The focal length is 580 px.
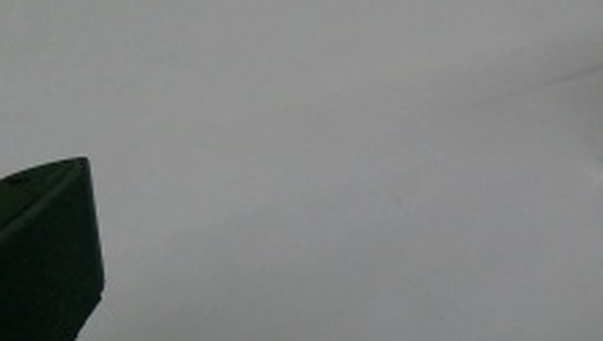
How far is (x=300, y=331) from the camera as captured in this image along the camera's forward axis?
0.525ft

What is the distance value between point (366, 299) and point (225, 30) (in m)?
0.129

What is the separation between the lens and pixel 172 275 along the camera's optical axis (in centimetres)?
16.8

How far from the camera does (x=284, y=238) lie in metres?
0.179

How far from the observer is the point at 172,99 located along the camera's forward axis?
0.212 meters

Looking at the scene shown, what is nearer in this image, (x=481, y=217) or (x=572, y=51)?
(x=481, y=217)

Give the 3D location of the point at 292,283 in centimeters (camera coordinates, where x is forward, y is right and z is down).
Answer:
(16.9, -0.2, 3.3)

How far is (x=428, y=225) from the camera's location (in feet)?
0.611

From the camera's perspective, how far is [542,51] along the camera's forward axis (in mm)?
248

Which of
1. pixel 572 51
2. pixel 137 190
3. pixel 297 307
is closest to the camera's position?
pixel 297 307

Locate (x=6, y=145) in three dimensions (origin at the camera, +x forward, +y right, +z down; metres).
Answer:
(0.193, -0.095, -0.008)

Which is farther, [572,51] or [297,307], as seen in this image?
[572,51]

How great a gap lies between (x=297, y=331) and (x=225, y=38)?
12.7 centimetres

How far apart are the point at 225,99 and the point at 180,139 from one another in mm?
25

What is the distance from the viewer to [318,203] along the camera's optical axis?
18.8cm

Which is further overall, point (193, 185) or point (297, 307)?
point (193, 185)

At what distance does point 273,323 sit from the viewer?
16.1 cm

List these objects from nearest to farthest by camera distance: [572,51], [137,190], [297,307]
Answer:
[297,307] < [137,190] < [572,51]

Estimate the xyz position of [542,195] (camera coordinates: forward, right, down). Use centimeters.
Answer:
(19.8, 8.5, 0.9)

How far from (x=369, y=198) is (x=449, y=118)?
0.171ft

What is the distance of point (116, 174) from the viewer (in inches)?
7.43

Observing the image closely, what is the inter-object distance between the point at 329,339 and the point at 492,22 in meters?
0.171

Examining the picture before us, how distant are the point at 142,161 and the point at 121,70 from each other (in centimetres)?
4.6
